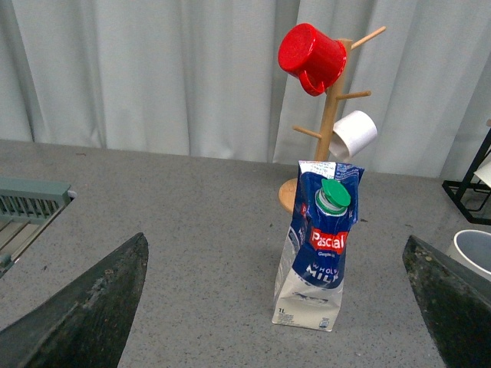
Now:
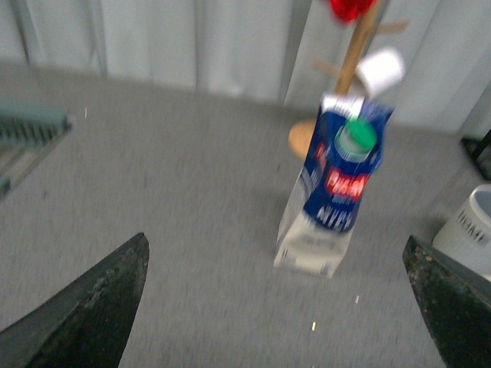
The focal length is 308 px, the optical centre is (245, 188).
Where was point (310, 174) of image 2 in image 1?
[296, 232]
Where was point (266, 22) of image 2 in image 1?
[249, 94]
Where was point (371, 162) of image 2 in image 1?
[348, 219]
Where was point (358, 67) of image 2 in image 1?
[334, 129]
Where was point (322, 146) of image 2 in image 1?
[304, 205]
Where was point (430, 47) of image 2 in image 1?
[399, 105]
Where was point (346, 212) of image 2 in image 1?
[332, 268]
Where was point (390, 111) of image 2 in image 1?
[360, 171]
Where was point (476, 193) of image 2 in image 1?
[460, 235]
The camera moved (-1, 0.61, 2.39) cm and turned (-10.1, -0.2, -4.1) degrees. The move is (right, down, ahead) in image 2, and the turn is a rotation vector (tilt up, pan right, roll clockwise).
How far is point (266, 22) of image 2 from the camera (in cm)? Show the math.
Same point in image 1: (249, 94)
Lens distortion: small
Without the rotation = (249, 94) rotated by (10.1, 0.2, 4.1) degrees = (260, 31)
Disparity in y = 31 − 22 = 9 px, too small to triangulate
Depth ≈ 57.0 cm
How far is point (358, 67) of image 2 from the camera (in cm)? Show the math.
Same point in image 1: (334, 129)
Lens distortion: small
Without the rotation = (334, 129) rotated by (10.1, 0.2, 4.1) degrees = (346, 77)
Disparity in x = 346 − 358 = -12 px
Pixels from centre = 346 − 245 = 101 px
Depth = (focal length × move right − pixels from centre × move ahead) / disparity = (308 × (-1) − 101 × 2.39) / (-12) = (-308 − 241.39) / (-12) = -549.39 / (-12) = 45.8 cm
